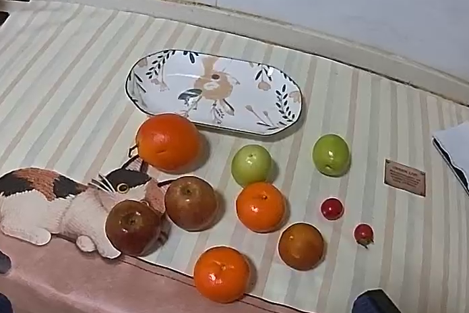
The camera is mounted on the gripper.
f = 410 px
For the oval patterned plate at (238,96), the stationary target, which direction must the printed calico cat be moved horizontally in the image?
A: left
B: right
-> B
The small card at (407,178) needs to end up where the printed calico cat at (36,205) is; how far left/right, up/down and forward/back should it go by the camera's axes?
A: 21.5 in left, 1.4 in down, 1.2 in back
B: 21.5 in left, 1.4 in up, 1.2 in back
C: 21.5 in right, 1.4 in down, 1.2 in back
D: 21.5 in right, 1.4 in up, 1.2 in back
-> A
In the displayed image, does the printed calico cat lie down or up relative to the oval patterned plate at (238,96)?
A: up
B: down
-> B
